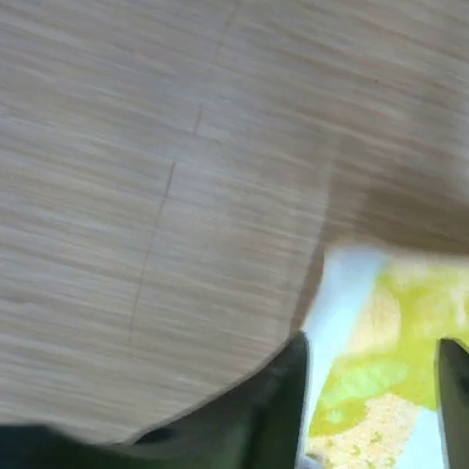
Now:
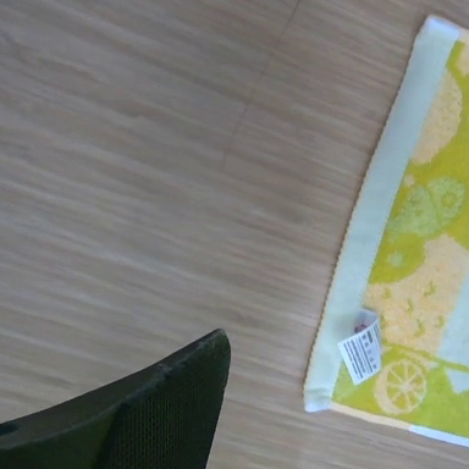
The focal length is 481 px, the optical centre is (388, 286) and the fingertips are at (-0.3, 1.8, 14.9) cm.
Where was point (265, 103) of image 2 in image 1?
[159, 282]
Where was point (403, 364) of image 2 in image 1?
out of view
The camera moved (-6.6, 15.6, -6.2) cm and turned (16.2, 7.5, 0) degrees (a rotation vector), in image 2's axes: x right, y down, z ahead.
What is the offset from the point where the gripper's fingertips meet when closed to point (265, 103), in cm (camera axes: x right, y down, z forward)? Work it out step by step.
Same point in image 1: (159, 282)
Lens distortion: small
Without the rotation = (159, 282) rotated by (-16.2, -7.5, 0) degrees = (64, 427)
Parallax in y = 427 − 103 = 324 px
Pixels from centre = 427 − 286 = 141 px
Depth = (focal length × move down − pixels from centre × move ahead) ÷ parallax = (481 × 15.6 − 141 × (-6.2)) ÷ 324 = (7503.6 − (-874.2)) ÷ 324 = 8377.8 ÷ 324 = 25.9 cm
Right of the camera = (x − centre x) × depth ÷ focal length = (265 − 388) × 25.9 ÷ 481 = -6.6 cm
Down from the camera = (y − centre y) × depth ÷ focal length = (103 − 286) × 25.9 ÷ 481 = -9.9 cm
Offset = (right, down, depth) − fingertips = (-6.6, -9.9, 25.9) − (-0.3, 1.8, 14.9) = (-6.3, -11.7, 11.0) cm
Between the fingers? no
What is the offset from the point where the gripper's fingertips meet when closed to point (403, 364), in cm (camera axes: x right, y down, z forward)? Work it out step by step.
Same point in image 1: out of view, so can't triangulate
Depth ≈ 30.8 cm
Right of the camera = (x − centre x) × depth ÷ focal length = (403 − 388) × 30.8 ÷ 481 = 1.0 cm
Down from the camera = (y − centre y) × depth ÷ focal length = (364 − 286) × 30.8 ÷ 481 = 5.0 cm
Offset = (right, down, depth) − fingertips = (1.0, 5.0, 30.8) − (-0.3, 1.8, 14.9) = (1.3, 3.2, 15.9) cm
Between the fingers? no
